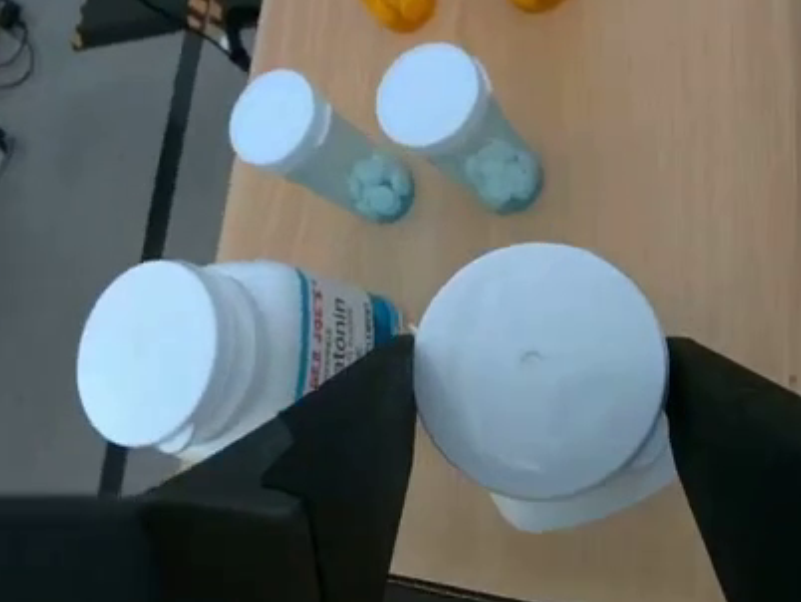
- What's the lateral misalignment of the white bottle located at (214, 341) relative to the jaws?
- left by 6.3 cm
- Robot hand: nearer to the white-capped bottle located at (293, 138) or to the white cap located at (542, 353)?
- the white cap
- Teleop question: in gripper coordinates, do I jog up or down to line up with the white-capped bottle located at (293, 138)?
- up
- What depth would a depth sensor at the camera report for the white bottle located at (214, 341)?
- 12.7 cm
